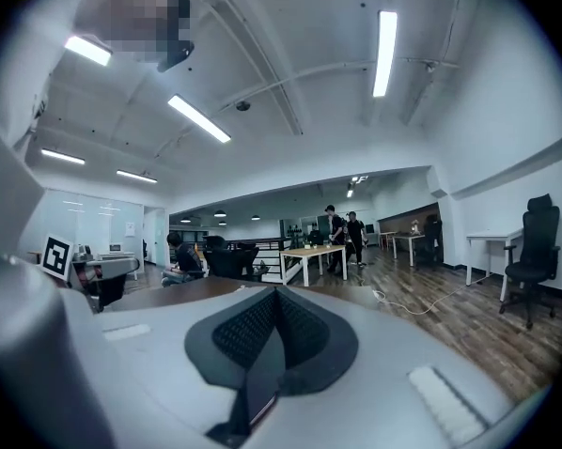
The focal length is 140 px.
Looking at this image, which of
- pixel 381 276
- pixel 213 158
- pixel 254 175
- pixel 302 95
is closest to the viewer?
pixel 302 95

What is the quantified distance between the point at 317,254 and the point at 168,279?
91.76 inches

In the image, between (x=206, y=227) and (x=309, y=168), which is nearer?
(x=309, y=168)

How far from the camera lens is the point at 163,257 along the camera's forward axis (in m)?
4.535

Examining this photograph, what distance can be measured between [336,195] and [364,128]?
9.461 ft

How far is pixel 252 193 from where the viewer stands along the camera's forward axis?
328.7 centimetres

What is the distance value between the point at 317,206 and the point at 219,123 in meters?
4.067

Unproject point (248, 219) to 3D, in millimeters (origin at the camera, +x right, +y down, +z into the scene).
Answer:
(-1264, -197, 5434)

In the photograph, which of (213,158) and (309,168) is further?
(213,158)

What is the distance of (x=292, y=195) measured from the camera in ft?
17.621

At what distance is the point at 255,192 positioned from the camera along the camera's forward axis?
325.2 centimetres

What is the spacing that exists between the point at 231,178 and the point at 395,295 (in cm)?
417.1

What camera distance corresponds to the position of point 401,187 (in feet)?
11.549

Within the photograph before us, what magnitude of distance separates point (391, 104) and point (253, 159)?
3246mm

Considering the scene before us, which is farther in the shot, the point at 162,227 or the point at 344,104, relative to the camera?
the point at 162,227

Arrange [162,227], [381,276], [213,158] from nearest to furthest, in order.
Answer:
[381,276] → [213,158] → [162,227]

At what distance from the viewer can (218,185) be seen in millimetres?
3657

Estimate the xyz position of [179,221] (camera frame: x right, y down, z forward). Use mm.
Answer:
(-4484, -101, 5429)

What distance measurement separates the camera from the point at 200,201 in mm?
3916

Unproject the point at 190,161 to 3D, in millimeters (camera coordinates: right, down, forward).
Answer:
(-2913, -2016, 3819)

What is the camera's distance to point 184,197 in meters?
4.232

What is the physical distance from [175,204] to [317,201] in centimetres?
528.8

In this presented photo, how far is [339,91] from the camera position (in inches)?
69.87
